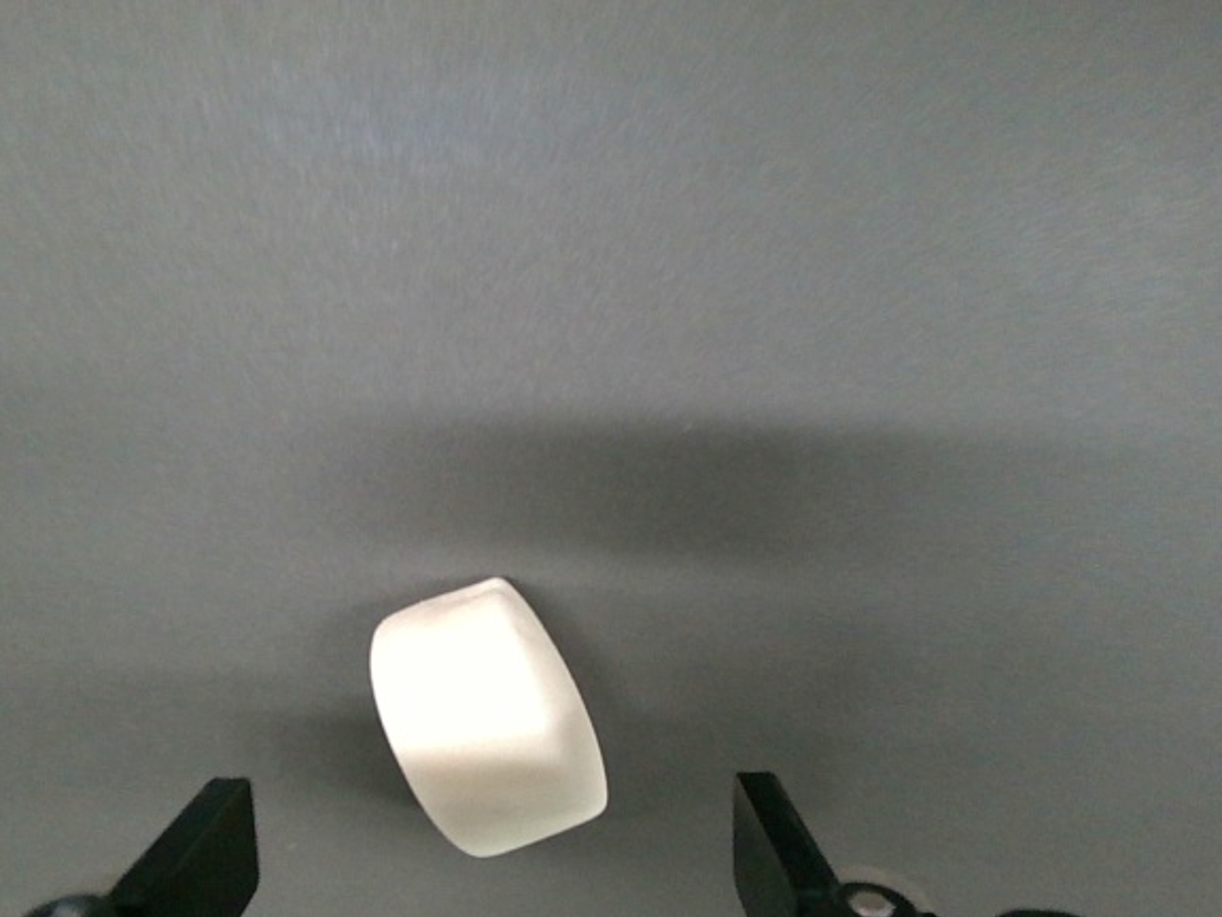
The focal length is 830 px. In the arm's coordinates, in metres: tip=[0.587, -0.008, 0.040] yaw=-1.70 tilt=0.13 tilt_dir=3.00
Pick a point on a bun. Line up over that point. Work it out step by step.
Bun: pixel (484, 720)
Where the gripper would land: (500, 806)
Error right in the picture ≈ -0.002 m
Error up in the picture ≈ 0.019 m
Picture right, in the arm's axes = (cos(yaw), sin(yaw)) = (cos(-1.70), sin(-1.70)) = (-0.129, -0.992)
Picture up, in the arm's axes = (-sin(yaw), cos(yaw)) = (0.992, -0.129)
Move = error right × picture right + error up × picture up = -0.002 × (-0.129, -0.992) + 0.019 × (0.992, -0.129) = (0.019, 0.000) m
Target = tip + move = (0.587, -0.008) + (0.019, 0.000) = (0.606, -0.008) m
Distance to move = √(0.019² + 0.000²) = 0.019 m
Lined up already (within 0.02 m)? 0.019 < 0.02, so yes
